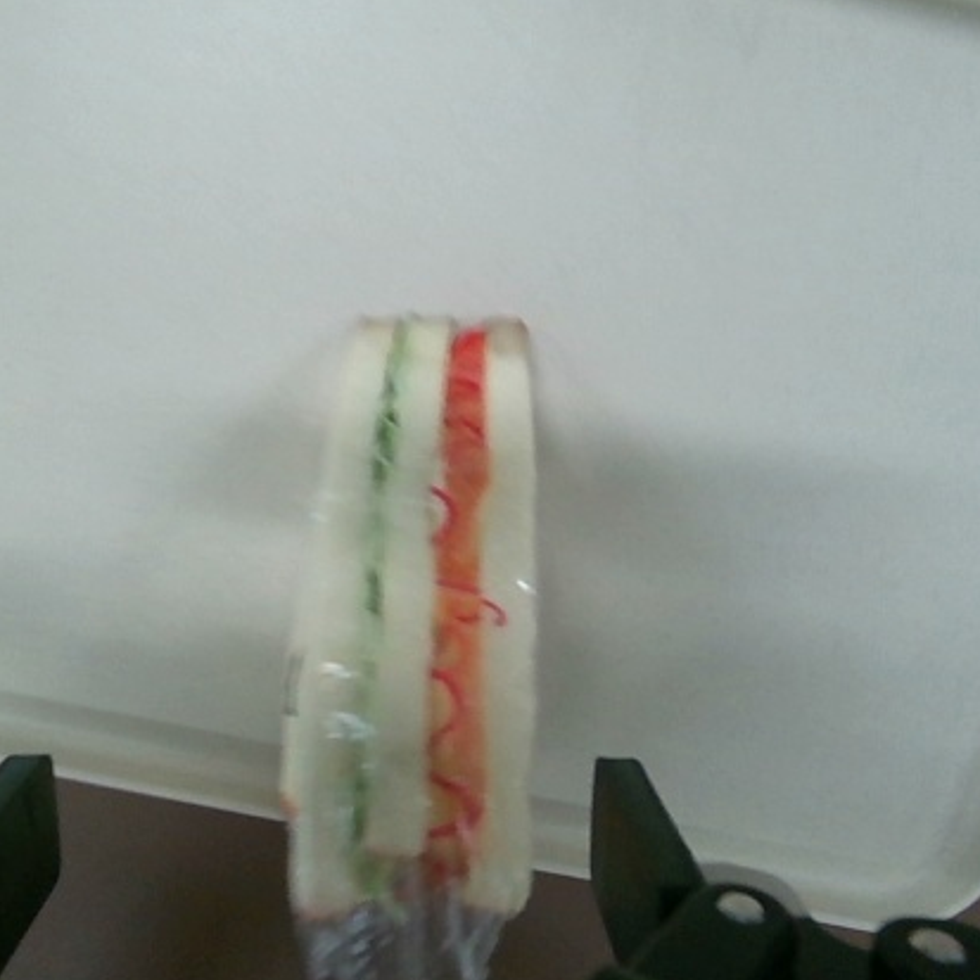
- the tray seen at (60, 250) distance (gripper tips): 6 in
- the sandwich seen at (418, 608) ahead of fingertips along the gripper's pointing direction: 2 in
- required lateral move for the sandwich seen at (418, 608): right
